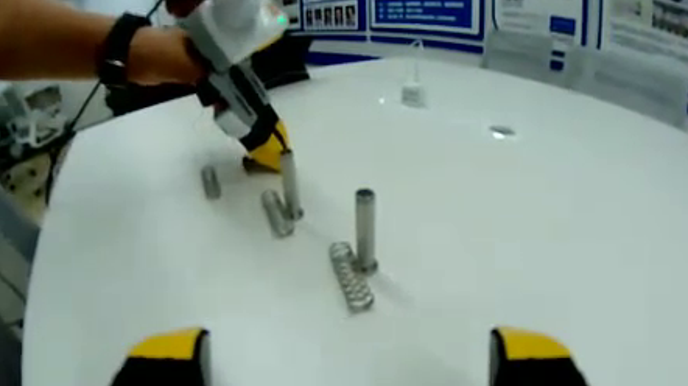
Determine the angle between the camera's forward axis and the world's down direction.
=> about 60 deg
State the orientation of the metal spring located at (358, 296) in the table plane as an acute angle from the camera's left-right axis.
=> about 73 deg
